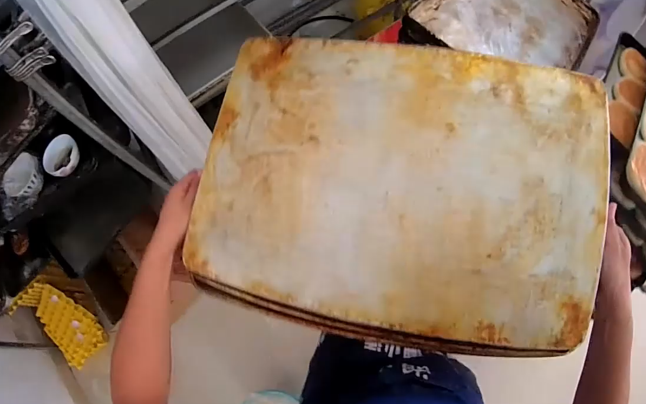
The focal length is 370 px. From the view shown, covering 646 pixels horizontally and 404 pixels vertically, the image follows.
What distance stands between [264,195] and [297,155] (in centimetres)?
6.9

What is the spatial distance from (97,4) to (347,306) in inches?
23.54

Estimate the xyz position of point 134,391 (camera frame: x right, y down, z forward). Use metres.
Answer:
(-0.238, 0.259, 0.384)

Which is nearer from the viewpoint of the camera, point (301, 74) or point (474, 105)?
point (474, 105)

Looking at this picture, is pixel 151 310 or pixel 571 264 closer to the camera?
pixel 571 264

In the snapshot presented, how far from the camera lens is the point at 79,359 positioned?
4.496 feet

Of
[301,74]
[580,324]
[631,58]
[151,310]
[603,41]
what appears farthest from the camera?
[603,41]

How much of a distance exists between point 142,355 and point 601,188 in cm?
62.8

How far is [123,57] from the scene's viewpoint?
562 mm

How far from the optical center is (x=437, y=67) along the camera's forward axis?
45.0 centimetres

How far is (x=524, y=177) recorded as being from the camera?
0.404 meters

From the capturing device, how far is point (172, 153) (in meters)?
0.851

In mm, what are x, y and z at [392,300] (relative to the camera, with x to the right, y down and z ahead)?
(83, 121, 426)

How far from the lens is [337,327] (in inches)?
18.72

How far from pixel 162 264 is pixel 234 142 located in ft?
0.674

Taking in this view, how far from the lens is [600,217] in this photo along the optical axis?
0.368 meters

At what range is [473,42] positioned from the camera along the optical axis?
0.747m

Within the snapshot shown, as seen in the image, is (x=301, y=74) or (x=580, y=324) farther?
(x=301, y=74)

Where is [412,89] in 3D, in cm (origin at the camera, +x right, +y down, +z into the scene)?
(11.9, -14.6, 45.4)

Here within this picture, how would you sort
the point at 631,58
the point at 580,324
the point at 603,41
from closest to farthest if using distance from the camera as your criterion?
the point at 580,324, the point at 631,58, the point at 603,41

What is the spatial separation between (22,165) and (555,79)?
115.8cm

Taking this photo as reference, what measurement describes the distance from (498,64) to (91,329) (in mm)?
1746

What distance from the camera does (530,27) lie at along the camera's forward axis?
0.792 meters
